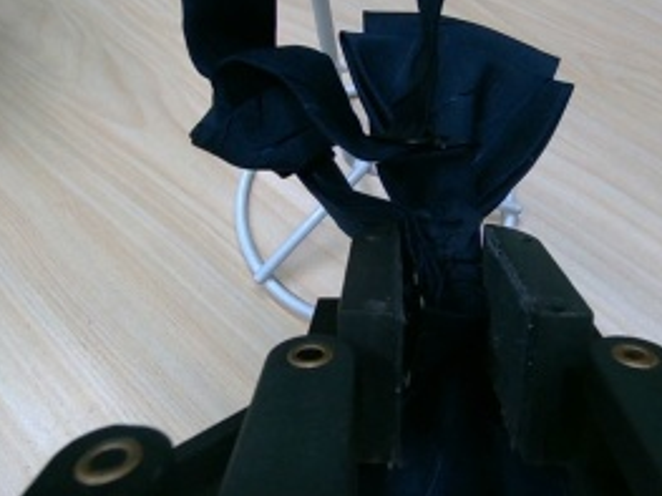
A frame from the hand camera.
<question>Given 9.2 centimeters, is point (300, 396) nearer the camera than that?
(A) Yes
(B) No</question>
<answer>A</answer>
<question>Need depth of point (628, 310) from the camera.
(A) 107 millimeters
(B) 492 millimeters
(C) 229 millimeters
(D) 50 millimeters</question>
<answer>C</answer>
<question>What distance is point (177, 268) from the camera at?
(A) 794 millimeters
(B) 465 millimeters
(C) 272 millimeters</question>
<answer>C</answer>
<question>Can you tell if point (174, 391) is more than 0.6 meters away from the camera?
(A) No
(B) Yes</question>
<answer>A</answer>
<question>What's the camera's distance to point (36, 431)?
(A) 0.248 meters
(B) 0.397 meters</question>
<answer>A</answer>
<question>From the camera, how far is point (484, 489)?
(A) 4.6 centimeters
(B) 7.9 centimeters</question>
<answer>B</answer>
